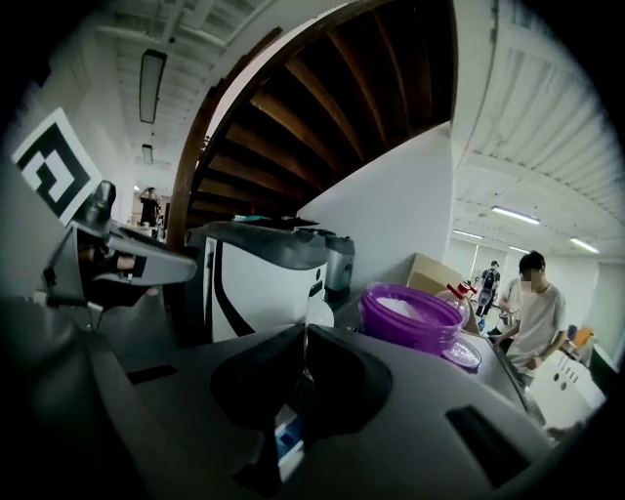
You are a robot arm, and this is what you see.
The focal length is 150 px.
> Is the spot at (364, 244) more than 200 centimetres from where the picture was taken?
Nope.
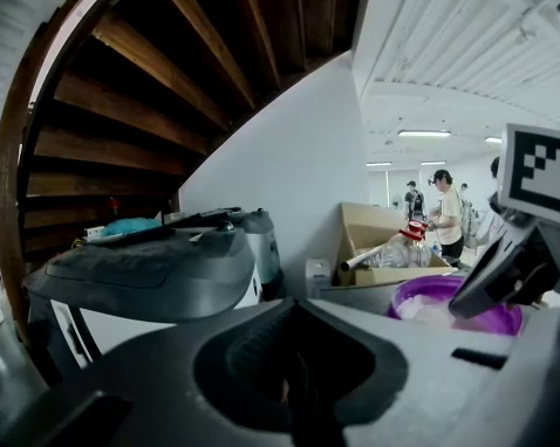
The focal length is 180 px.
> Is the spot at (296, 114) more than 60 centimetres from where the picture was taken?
Yep.
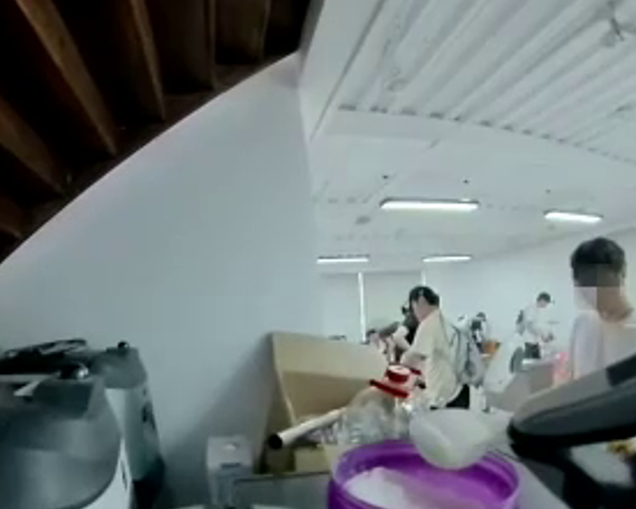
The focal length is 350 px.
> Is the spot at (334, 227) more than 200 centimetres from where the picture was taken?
Yep.
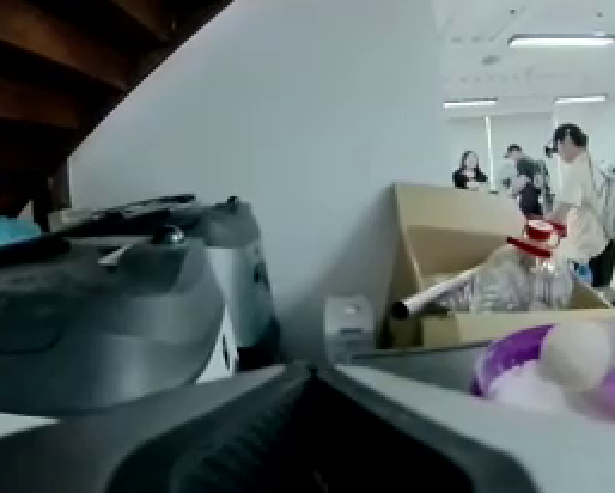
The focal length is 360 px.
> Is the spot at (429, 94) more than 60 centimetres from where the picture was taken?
Yep.
